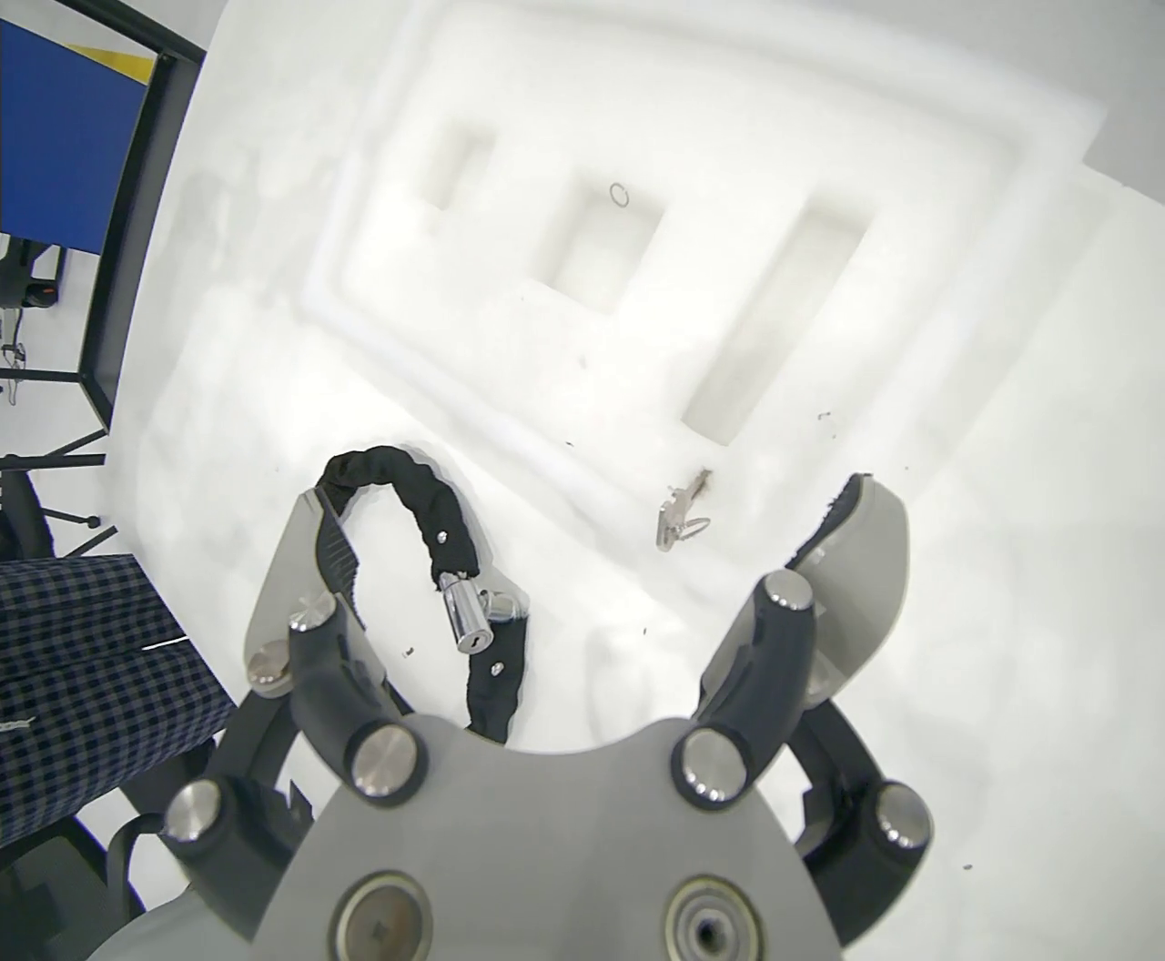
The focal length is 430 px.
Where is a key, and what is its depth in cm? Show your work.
Pixel: (678, 520)
Endpoints: (671, 493), (700, 532)
Apparent size = √((700 - 671)² + (532 - 493)²) = 49 px
Real size ≈ 2.1 cm
Distance from the camera = focal length · real size / apparent size = 430 · 2.1 / 49 = 18.4 cm
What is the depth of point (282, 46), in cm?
29.9
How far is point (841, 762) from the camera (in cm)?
7.6
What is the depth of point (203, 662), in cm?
66.2
